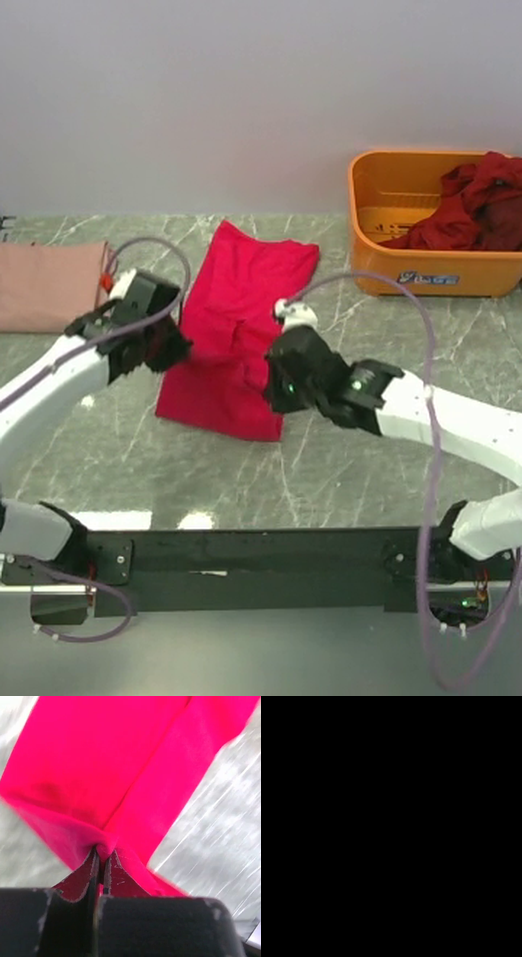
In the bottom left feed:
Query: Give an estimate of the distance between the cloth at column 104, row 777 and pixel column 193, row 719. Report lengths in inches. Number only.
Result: 5.3
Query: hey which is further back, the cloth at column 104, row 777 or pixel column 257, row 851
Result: pixel column 257, row 851
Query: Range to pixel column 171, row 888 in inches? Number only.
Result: 15.7
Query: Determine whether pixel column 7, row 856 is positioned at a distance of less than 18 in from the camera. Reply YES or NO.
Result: YES
